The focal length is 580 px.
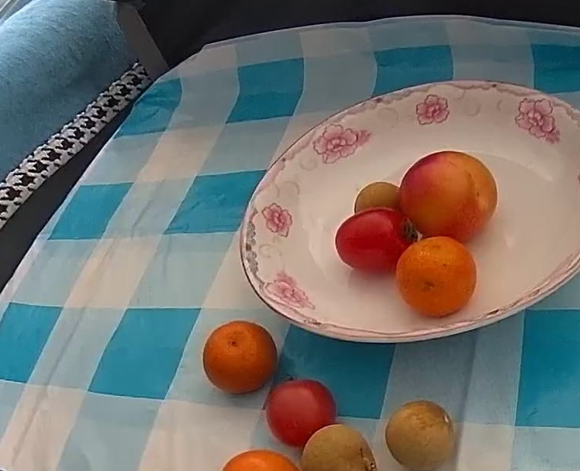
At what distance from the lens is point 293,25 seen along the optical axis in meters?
0.430

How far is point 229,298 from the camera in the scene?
0.313 meters

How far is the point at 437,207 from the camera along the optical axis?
25.1cm

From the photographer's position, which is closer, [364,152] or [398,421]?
[398,421]

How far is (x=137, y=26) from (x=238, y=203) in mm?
223

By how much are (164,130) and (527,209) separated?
0.307 metres

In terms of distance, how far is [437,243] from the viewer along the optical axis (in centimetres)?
23.6

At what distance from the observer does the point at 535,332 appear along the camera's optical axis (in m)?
0.227

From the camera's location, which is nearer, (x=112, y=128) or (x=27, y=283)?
(x=27, y=283)

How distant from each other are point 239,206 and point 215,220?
17mm

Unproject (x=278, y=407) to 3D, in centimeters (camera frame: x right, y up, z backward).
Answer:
(-0.5, -6.9, -22.6)

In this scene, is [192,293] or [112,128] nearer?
[192,293]

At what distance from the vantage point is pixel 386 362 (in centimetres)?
24.7

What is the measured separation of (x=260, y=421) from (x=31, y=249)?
265mm

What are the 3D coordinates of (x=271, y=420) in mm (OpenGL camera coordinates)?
(-9, -75, -228)

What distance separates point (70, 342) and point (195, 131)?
7.64 inches

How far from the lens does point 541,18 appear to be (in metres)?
0.344

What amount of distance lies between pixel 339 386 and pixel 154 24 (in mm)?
369

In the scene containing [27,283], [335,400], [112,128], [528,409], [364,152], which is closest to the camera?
[528,409]

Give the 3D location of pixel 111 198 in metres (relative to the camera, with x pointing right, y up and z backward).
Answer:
(-0.137, 0.033, -0.430)

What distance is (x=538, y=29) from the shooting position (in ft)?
1.117

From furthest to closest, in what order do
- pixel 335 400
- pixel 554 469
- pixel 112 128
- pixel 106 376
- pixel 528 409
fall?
pixel 112 128
pixel 106 376
pixel 335 400
pixel 528 409
pixel 554 469

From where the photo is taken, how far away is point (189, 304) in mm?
322
